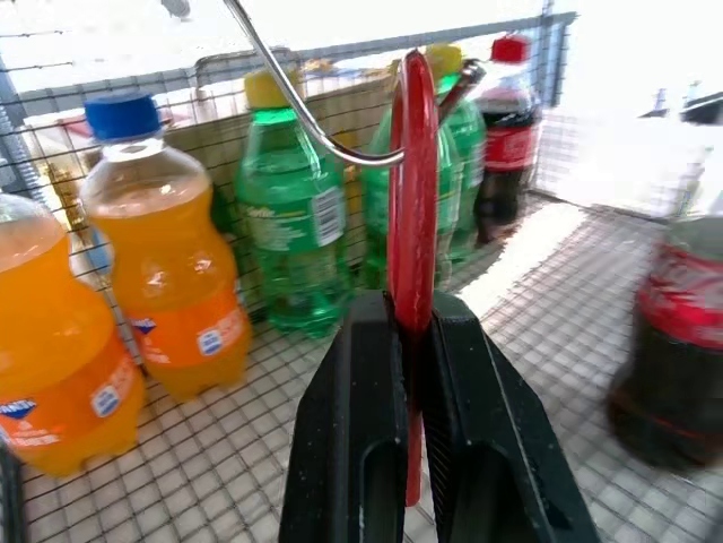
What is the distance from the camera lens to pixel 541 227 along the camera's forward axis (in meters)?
0.445

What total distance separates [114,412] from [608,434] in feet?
0.871

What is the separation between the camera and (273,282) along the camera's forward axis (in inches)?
11.49

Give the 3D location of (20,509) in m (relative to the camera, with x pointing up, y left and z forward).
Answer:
(-0.117, 0.169, 0.220)

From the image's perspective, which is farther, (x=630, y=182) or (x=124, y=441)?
(x=630, y=182)

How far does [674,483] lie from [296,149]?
10.24 inches

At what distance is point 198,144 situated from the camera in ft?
0.920

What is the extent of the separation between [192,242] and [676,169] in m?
0.535

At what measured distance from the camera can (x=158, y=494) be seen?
0.738 ft

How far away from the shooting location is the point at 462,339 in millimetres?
71

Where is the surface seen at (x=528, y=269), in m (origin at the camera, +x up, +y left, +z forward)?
(0.002, -0.142, 0.382)

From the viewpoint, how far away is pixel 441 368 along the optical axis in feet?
0.220

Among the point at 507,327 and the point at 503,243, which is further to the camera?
the point at 503,243

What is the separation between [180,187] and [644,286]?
22.7cm

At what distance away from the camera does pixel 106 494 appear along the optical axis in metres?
0.225

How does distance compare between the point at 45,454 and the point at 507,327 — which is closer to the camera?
the point at 45,454

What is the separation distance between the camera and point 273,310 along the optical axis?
310 millimetres

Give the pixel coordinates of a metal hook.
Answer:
[301, 109]
